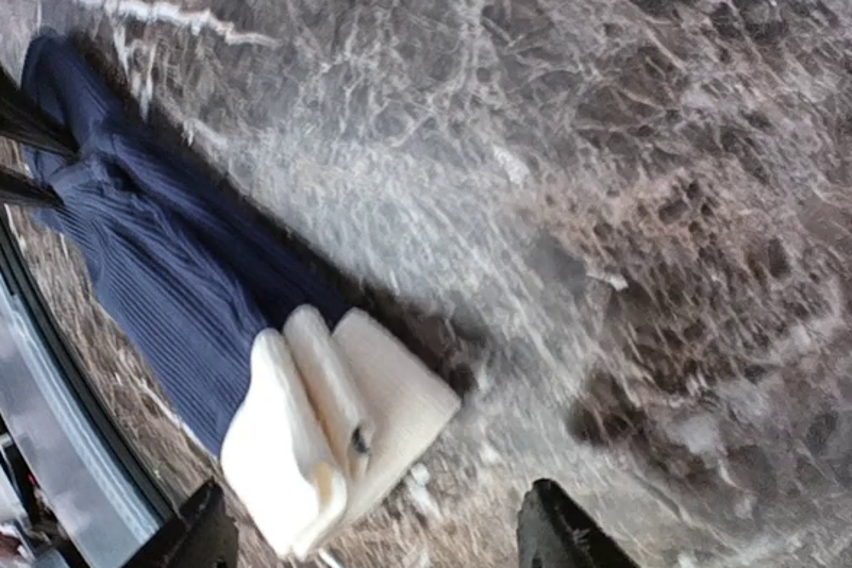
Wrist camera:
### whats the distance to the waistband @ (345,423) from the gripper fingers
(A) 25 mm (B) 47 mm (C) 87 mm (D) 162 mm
A

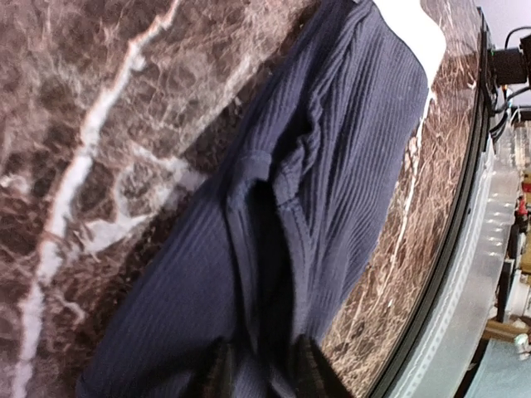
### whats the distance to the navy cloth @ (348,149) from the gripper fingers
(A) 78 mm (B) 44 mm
A

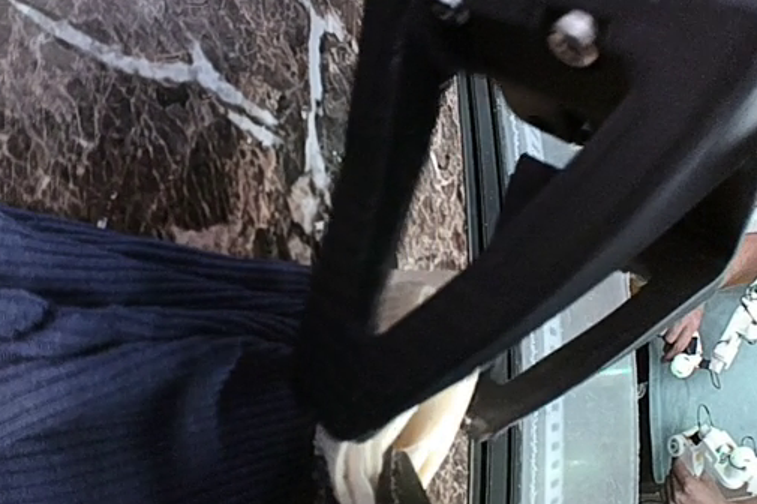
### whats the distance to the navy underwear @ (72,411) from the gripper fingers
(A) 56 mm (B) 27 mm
A

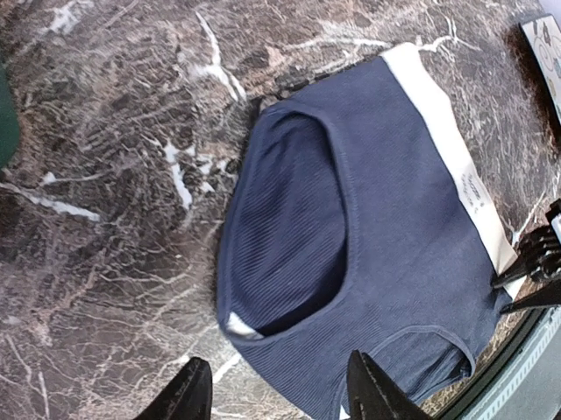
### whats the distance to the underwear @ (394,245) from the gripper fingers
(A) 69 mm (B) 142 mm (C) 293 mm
B

